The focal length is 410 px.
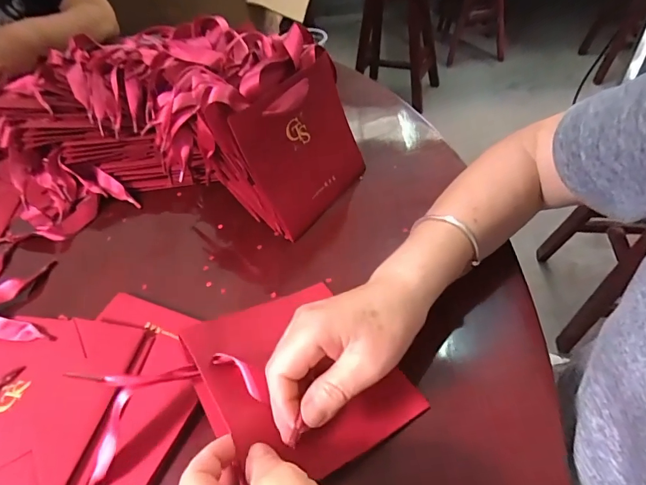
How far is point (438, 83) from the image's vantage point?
230.7 centimetres

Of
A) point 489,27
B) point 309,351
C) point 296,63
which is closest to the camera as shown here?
point 309,351

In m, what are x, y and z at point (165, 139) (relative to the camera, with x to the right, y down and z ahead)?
(-0.158, -0.103, 0.400)

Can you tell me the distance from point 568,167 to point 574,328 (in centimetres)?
97.7

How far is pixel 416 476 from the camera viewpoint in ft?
1.014

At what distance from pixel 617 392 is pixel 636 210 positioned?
0.435 ft

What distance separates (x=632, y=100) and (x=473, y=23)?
2.475 meters

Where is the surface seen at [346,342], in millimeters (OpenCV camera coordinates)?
(14, 62, 255)

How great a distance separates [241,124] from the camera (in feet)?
1.191

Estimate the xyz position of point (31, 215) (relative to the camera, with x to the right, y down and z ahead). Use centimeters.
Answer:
(-36.8, -3.3, 49.8)

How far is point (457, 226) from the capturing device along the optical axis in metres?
0.319

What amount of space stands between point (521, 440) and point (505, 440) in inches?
0.41

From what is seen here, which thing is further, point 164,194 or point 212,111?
point 164,194

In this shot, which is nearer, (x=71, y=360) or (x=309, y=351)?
(x=309, y=351)

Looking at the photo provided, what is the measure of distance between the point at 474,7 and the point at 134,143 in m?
2.445

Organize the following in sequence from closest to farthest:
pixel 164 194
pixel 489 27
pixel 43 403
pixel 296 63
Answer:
pixel 43 403, pixel 296 63, pixel 164 194, pixel 489 27

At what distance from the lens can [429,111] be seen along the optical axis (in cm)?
222.0

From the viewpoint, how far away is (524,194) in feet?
1.115

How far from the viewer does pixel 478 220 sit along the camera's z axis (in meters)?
0.324

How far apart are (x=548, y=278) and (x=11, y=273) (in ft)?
4.791

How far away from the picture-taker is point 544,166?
34.2 centimetres

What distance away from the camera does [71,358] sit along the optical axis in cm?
33.5
